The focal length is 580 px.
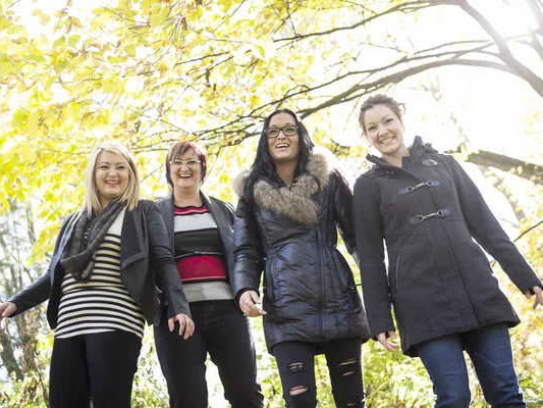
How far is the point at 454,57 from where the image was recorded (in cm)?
602

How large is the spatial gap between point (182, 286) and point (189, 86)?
2.70 metres

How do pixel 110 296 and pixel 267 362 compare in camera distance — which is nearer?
pixel 110 296

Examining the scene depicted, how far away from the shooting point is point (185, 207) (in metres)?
3.73

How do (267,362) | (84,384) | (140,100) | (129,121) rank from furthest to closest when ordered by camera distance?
(267,362) > (129,121) > (140,100) > (84,384)

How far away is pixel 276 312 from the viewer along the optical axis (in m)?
2.96

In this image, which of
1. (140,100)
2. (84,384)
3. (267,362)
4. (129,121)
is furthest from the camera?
(267,362)

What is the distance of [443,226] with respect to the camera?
2795mm

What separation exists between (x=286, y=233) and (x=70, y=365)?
1288 millimetres

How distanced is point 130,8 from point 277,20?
93.8 inches

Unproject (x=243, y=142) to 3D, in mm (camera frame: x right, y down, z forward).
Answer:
(-345, -775, 7258)

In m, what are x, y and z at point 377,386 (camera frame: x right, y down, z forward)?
(1.21, 2.07, 6.56)

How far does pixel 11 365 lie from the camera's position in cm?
1326

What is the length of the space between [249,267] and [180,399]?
0.83 m

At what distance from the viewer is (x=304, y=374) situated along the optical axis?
2823 millimetres

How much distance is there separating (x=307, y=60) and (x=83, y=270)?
5.11 metres

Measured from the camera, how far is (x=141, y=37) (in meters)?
3.84

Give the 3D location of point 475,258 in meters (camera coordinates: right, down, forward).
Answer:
(0.97, 0.26, 2.73)

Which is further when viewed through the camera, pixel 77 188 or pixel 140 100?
pixel 77 188

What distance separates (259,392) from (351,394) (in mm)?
703

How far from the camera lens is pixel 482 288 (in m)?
2.65

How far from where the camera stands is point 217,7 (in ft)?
20.7

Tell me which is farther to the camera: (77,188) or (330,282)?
(77,188)
